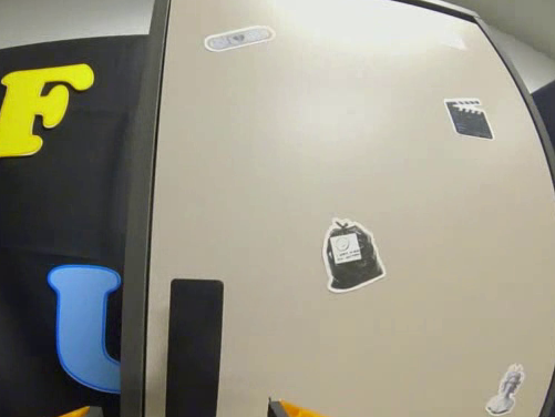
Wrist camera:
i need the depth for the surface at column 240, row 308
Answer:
I'd say 8.5 inches.
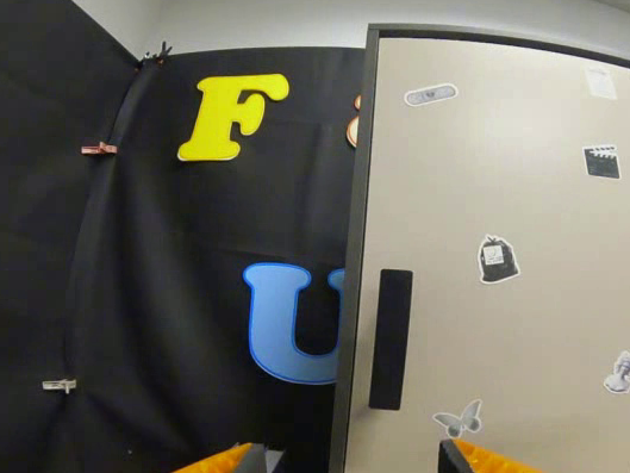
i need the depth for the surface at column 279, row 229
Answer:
I'd say 35.4 inches.
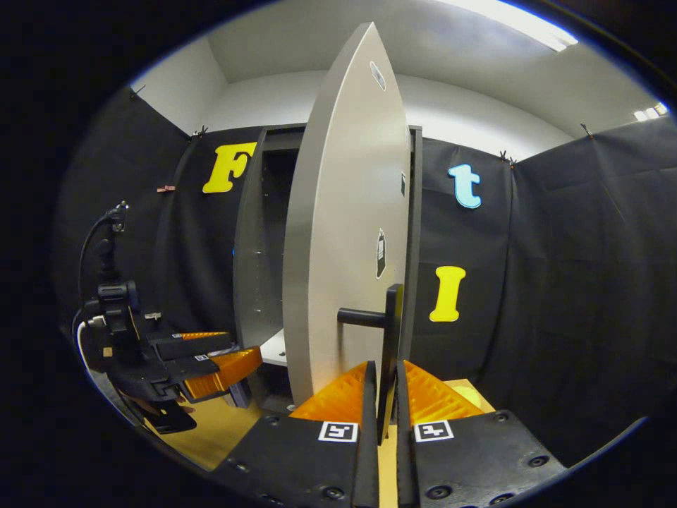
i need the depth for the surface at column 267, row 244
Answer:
I'd say 23.0 inches.
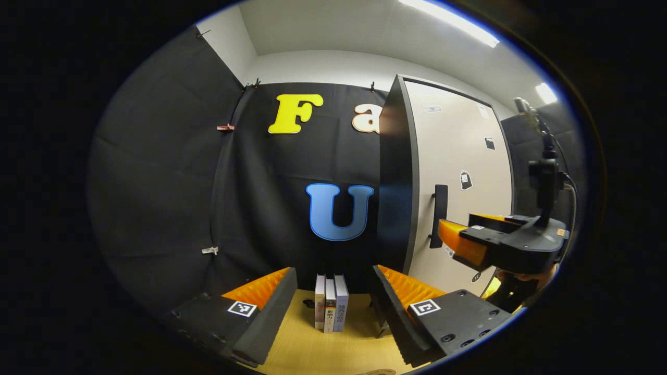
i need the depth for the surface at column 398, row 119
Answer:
I'd say 16.1 inches.
